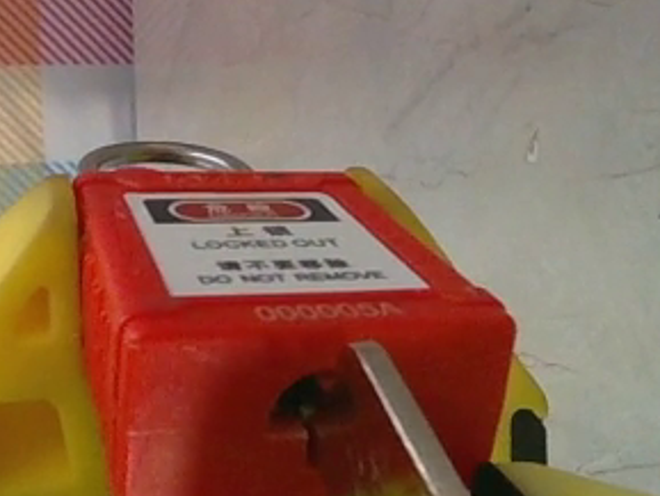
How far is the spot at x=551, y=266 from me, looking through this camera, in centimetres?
30.7 cm
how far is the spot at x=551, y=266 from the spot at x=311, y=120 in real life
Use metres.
0.180 m
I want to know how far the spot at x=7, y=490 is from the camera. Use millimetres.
103 mm
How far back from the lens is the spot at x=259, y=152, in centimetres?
51.8 cm
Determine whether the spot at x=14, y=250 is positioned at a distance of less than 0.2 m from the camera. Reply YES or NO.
YES
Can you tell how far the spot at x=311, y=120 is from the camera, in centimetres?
45.3 cm
